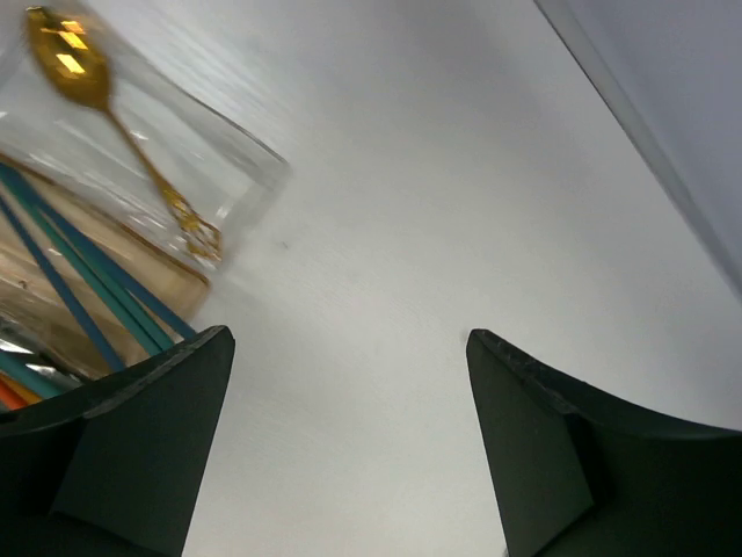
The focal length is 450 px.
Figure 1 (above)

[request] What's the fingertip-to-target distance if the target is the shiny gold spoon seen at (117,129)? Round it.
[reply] about 9 inches
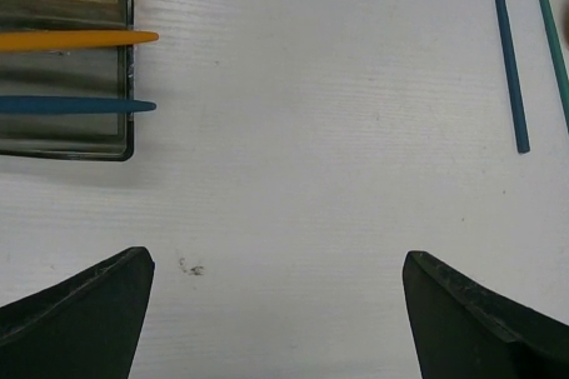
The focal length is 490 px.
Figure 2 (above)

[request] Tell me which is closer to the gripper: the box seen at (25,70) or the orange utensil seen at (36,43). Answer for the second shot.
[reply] the orange utensil
